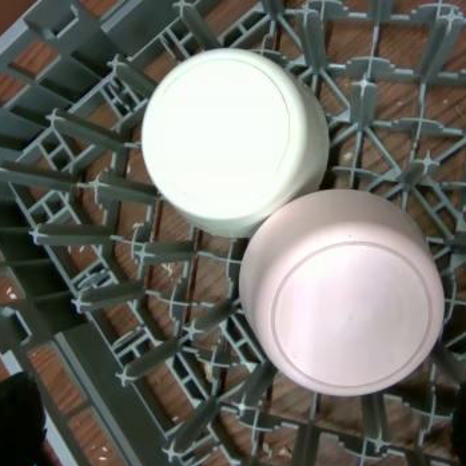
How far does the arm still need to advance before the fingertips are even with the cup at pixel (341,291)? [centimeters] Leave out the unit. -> 11.5
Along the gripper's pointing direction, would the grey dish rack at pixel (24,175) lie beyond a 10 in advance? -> No.
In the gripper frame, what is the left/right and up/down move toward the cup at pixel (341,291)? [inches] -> 1.8 right / 1.7 down
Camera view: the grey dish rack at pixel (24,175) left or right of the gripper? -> left
